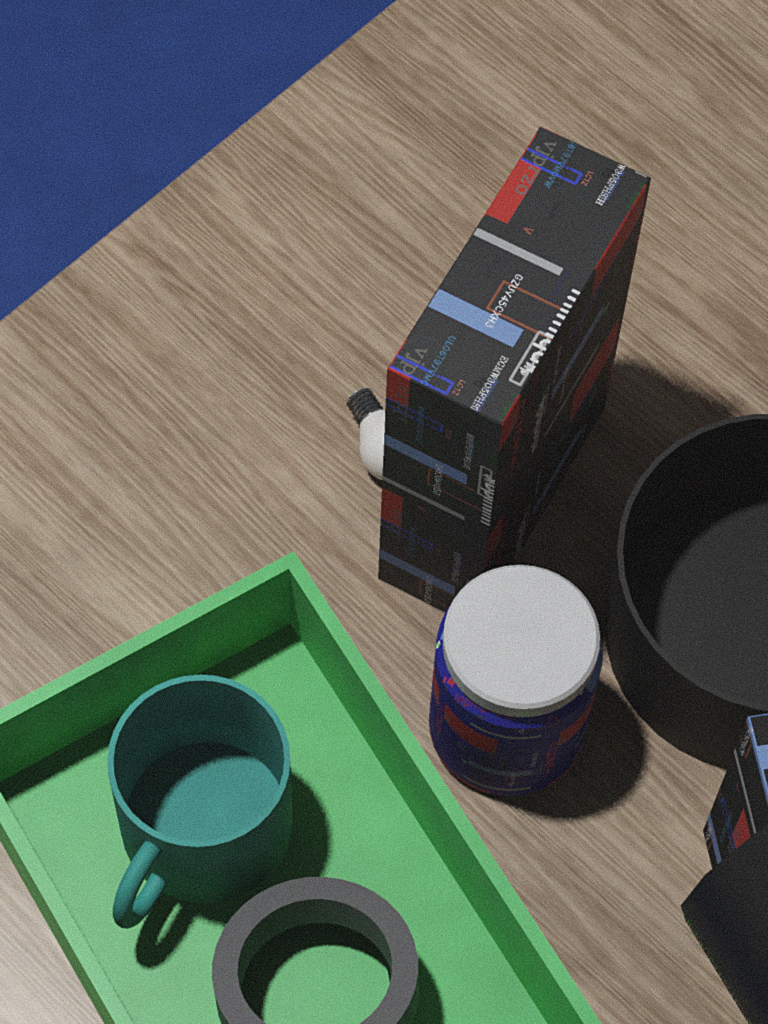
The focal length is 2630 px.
Seen from the camera, the mug near x=198, y=790 lies at a depth of 1.38 m.
Seen from the camera, the jar near x=514, y=680 lies at a depth of 1.29 m.
Seen from the camera, the surface at x=214, y=399 lies at a depth of 1.49 m.
Seen from the camera, the box near x=506, y=369 lies at a depth of 1.23 m.
Seen from the camera, the surface at x=686, y=468 lies at a depth of 1.41 m.
Seen from the camera, the surface at x=758, y=40 lies at a depth of 1.61 m.
Looking through the camera, the surface at x=341, y=400 is about 1.49 m away.
